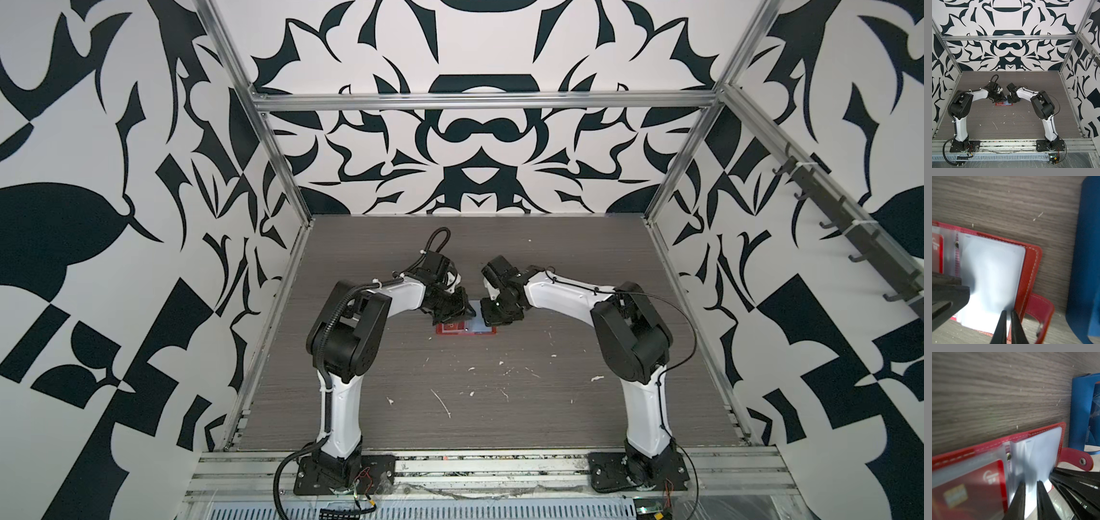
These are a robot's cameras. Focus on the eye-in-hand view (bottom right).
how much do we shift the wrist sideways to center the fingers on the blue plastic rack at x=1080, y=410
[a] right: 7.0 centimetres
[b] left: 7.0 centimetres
[a]
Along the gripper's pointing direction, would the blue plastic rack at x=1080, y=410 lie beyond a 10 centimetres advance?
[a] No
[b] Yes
[a]
